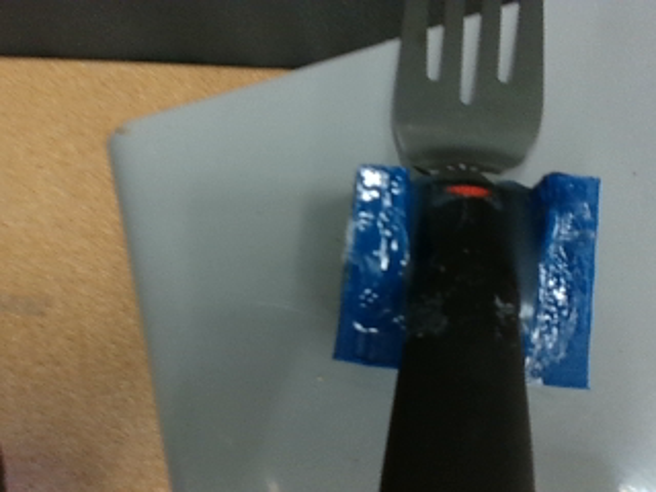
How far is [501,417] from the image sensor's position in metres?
0.10

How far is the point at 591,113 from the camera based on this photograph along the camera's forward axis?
181 mm

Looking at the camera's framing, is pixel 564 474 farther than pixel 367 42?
No

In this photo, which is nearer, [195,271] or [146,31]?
[195,271]

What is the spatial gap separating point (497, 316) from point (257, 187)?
91 mm

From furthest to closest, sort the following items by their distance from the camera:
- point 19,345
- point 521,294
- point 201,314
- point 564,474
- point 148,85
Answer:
point 148,85 > point 19,345 > point 201,314 > point 564,474 > point 521,294

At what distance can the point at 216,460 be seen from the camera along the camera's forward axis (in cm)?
15.9

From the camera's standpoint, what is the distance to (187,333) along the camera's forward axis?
17.1 cm

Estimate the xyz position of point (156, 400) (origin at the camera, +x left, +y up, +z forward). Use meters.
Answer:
(0.049, -0.042, 0.171)

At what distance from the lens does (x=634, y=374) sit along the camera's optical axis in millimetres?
157

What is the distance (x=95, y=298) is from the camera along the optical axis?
1.430 feet

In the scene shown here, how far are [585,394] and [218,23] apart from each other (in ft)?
1.25

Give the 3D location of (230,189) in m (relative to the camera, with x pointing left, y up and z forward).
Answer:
(0.032, 0.016, 0.183)

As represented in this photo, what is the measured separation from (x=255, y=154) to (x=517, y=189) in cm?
8.1

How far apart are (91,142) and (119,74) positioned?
2.38 inches

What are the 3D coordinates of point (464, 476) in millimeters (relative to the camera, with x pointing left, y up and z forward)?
(-19, -36, 97)

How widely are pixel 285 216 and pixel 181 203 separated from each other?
0.103 feet

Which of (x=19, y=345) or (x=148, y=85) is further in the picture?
(x=148, y=85)

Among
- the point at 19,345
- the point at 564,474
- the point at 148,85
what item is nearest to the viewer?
the point at 564,474

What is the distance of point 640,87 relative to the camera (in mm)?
183

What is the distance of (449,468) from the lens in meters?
0.10

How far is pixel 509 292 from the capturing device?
119 mm

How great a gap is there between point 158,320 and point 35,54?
41.5 centimetres
